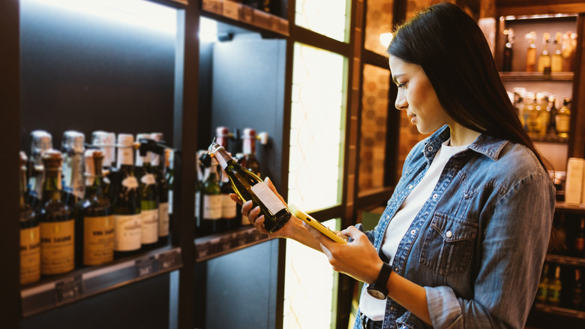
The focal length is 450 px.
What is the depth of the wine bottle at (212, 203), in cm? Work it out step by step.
Edges: (212, 165), (211, 234)
Actual span ≈ 27.1 cm
Span in the image = √((212 - 211)² + (234 - 165)²) = 69 px
Distance = focal length · actual span / span in the image = 450 · 27.1 / 69 = 176.7 cm
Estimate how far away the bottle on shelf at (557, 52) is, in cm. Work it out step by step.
Edges: (557, 32), (557, 72)
Actual span ≈ 36.1 cm
Span in the image = 72 - 32 = 40 px
Distance = focal length · actual span / span in the image = 450 · 36.1 / 40 = 406.1 cm
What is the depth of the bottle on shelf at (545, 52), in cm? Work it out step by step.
Edges: (544, 32), (544, 72)
Actual span ≈ 36.2 cm
Span in the image = 72 - 32 = 40 px
Distance = focal length · actual span / span in the image = 450 · 36.2 / 40 = 407.3 cm
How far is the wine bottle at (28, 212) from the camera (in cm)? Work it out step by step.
Edges: (25, 154), (24, 284)
Actual span ≈ 33.6 cm
Span in the image = √((25 - 24)² + (284 - 154)²) = 130 px
Distance = focal length · actual span / span in the image = 450 · 33.6 / 130 = 116.3 cm
